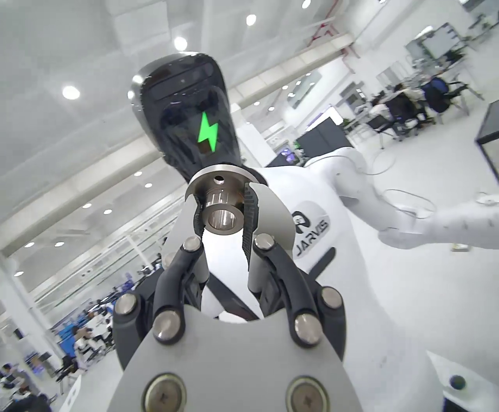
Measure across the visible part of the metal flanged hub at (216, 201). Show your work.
Real size ≈ 4.8 cm
Opposite edges: (207, 229), (229, 164)
Size in the image = √((229 - 207)² + (229 - 164)²) = 69 px
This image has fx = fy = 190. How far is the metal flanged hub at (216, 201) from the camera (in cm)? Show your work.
Distance from the camera = focal length × real size / size in the image = 190 × 4.8 / 69 = 13.2 cm
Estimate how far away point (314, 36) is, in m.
5.819
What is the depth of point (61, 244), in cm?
542.2
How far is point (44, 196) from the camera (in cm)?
408.9
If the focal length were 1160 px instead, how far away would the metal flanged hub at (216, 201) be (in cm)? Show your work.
Distance from the camera = focal length × real size / size in the image = 1160 × 4.8 / 69 = 80.7 cm
